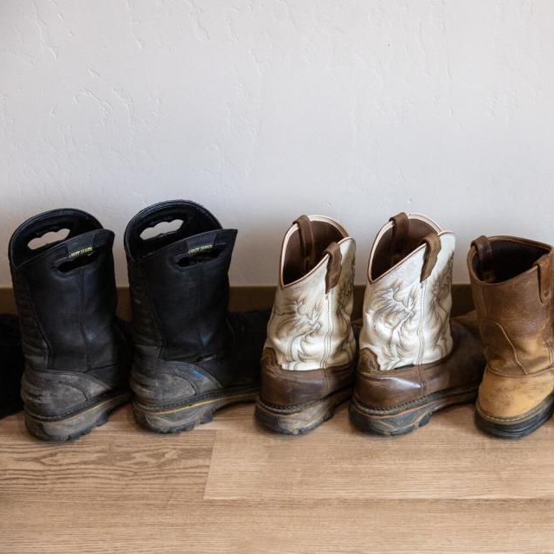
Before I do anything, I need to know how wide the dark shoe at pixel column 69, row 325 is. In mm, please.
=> 130 mm wide.
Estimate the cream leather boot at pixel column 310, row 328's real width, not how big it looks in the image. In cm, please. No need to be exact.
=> It's about 11 cm across.
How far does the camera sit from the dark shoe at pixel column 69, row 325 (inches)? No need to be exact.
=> It's 55 in away.
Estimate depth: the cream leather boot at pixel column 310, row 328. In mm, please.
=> Its depth is about 1414 mm.
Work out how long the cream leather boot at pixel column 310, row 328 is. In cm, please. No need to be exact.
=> Somewhere around 29 cm.
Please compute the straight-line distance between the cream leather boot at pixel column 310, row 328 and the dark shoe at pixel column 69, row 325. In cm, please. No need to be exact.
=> That's roughly 31 cm.
